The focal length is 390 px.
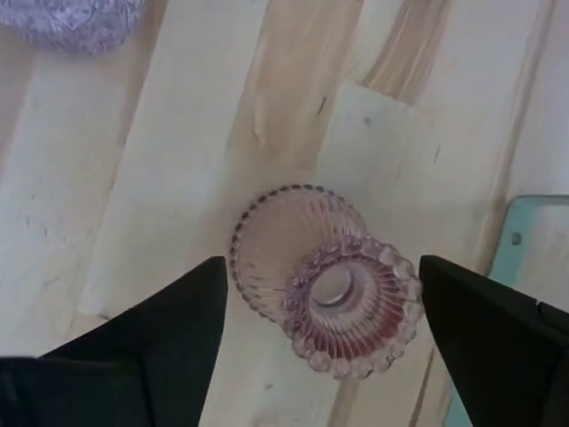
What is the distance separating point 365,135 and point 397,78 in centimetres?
3.3

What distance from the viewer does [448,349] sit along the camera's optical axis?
3.51 inches

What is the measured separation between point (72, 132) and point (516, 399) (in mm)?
187

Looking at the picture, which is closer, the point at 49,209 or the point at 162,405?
the point at 162,405

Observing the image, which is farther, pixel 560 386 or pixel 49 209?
pixel 49 209

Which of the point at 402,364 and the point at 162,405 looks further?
the point at 402,364

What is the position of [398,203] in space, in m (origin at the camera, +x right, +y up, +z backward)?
(0.058, 0.005, -0.194)

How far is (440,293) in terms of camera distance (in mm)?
93

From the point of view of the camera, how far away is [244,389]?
0.622ft

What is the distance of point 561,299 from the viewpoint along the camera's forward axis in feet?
0.683

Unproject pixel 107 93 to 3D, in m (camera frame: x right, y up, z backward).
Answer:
(-0.080, 0.055, -0.176)

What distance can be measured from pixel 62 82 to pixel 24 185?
4.9 centimetres

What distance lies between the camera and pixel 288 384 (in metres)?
0.192

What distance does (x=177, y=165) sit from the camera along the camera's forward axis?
7.13 inches

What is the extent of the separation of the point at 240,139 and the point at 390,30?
0.306ft

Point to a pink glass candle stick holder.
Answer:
[326,294]

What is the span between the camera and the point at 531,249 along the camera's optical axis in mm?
204

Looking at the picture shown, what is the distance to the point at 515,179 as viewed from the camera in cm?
20.2
